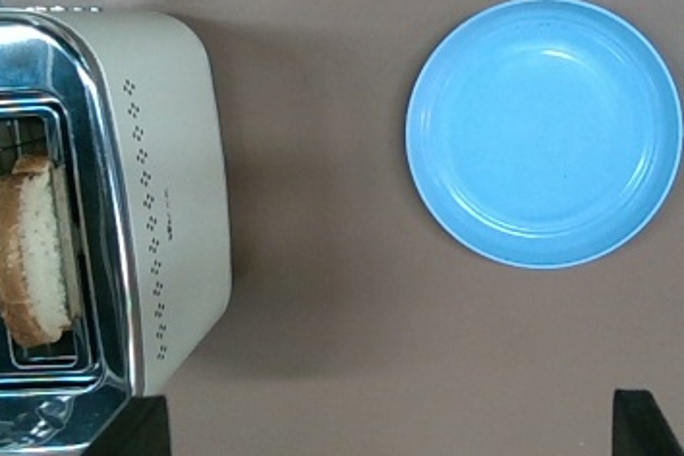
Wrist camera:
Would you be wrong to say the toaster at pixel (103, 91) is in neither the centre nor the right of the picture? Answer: no
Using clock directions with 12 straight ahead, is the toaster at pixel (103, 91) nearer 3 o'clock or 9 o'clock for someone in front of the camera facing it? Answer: 3 o'clock
